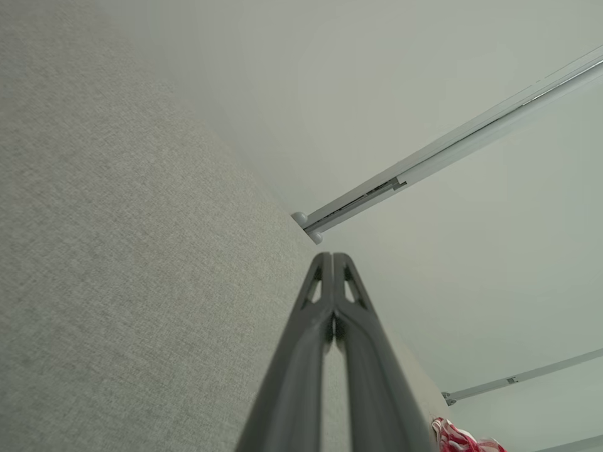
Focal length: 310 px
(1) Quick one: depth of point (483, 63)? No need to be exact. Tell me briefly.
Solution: Looks like 58 cm.
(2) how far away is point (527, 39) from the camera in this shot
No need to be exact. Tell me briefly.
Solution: Approximately 55 cm.
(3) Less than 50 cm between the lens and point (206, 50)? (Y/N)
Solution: N
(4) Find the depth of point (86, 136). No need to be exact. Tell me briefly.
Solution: Depth: 22 cm.
